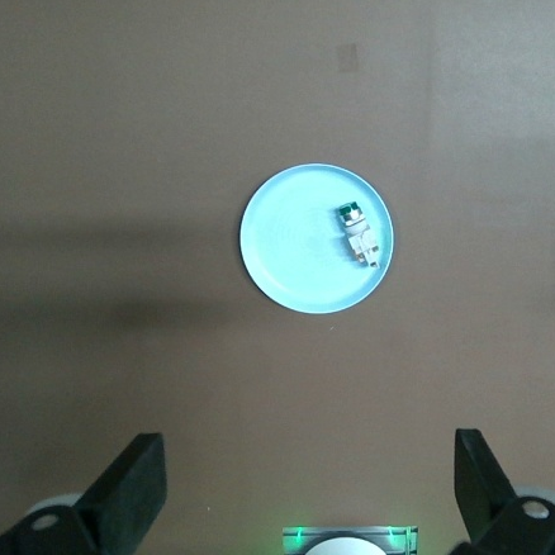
Give the straight-line distance between the white-and-green component at pixel column 357, row 233 and the tool tip.
Answer: About 42.1 cm.
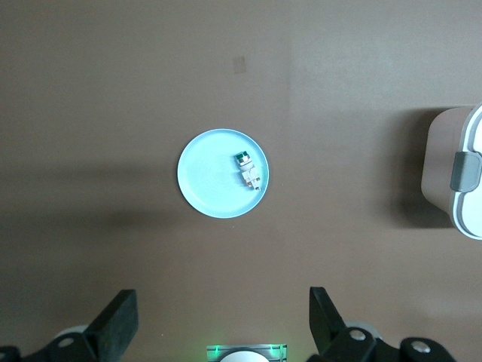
Give the straight-line distance between the small white-and-green component at pixel column 249, row 172 and the tool tip.
Answer: About 41.7 cm.
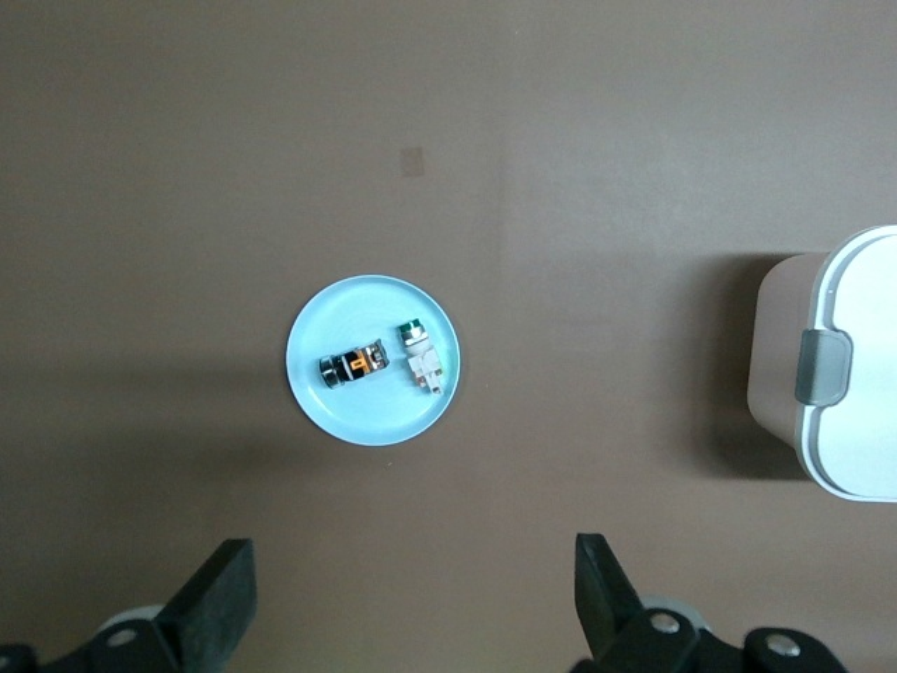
Give the straight-line distance between the orange switch at pixel column 352, row 365 and the tool tip.
Answer: About 40.6 cm.
